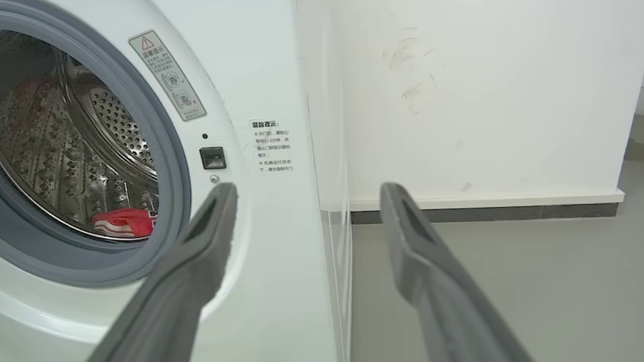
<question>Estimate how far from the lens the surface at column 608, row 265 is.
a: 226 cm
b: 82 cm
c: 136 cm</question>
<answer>b</answer>
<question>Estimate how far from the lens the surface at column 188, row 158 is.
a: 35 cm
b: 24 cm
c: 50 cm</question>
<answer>a</answer>
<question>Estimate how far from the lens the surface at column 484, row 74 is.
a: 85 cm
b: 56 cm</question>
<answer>a</answer>
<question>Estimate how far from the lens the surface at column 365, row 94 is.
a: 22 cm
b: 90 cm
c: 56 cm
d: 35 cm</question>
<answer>b</answer>
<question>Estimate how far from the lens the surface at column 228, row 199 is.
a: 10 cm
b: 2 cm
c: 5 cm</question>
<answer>a</answer>
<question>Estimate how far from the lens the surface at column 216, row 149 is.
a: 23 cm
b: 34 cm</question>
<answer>b</answer>
